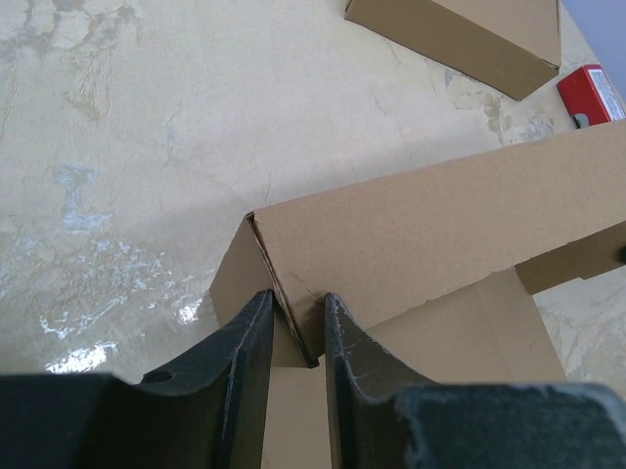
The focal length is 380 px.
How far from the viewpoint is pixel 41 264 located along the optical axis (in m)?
0.268

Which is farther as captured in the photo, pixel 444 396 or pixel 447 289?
pixel 447 289

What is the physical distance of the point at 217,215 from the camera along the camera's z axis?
1.055 ft

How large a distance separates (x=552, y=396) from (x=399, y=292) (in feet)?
0.415

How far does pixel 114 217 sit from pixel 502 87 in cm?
47.5

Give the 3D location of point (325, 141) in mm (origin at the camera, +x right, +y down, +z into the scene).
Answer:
(6, -96, 380)

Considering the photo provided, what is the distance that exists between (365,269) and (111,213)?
228mm

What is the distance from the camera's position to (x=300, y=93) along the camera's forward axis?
0.386 meters

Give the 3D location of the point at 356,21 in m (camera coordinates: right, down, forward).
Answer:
(0.043, -0.251, 0.437)

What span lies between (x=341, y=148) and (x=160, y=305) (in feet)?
0.732

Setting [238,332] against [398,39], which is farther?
[398,39]

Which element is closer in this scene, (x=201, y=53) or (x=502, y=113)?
(x=201, y=53)

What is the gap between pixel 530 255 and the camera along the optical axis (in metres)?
0.185

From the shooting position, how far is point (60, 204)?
28.2 cm

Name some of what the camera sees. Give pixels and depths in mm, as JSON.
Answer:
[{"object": "box", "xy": [440, 225], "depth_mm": 173}]

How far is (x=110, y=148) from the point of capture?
306mm

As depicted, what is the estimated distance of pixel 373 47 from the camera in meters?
0.439

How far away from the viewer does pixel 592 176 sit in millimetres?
215
